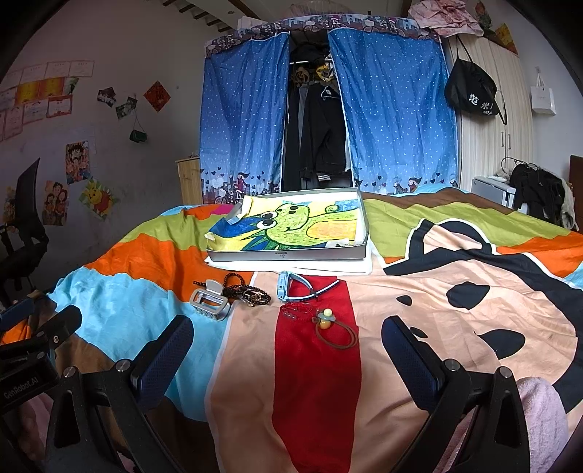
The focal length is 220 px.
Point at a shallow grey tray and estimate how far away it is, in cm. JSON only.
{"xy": [355, 251], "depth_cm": 40.6}
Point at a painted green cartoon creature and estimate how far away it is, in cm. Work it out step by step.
Pixel: (288, 227)
Edges: (256, 226), (356, 225)
Size in the image = √((356 − 256)² + (226 − 225)²) = 100 px
True size ≈ 25.3 cm
Distance = focal length × true size ÷ size in the image = 220 × 25.3 ÷ 100 = 55.7 cm
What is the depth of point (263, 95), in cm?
109.1
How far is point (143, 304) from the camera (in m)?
0.330
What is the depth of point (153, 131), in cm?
192.0
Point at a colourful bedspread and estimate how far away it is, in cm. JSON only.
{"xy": [464, 276], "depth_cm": 33.9}
